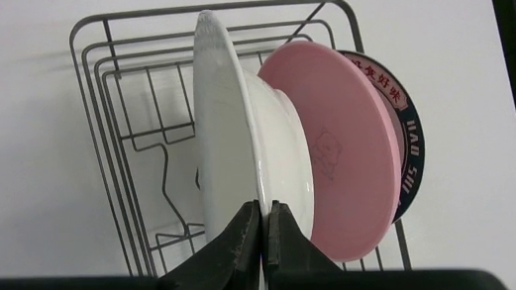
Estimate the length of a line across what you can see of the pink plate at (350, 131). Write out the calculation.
Real size ≈ 17.5 cm
Edges: (307, 41), (373, 248)
Apparent size = √((373 − 307)² + (248 − 41)²) = 217 px
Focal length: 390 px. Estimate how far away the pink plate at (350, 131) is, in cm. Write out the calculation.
Distance from the camera = focal length × real size / apparent size = 390 × 17.5 / 217 = 31.5 cm
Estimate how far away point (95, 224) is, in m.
0.367
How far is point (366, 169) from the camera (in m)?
0.306
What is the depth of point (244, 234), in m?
0.106
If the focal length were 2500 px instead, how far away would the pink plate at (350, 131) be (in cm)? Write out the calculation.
Distance from the camera = focal length × real size / apparent size = 2500 × 17.5 / 217 = 201.6 cm
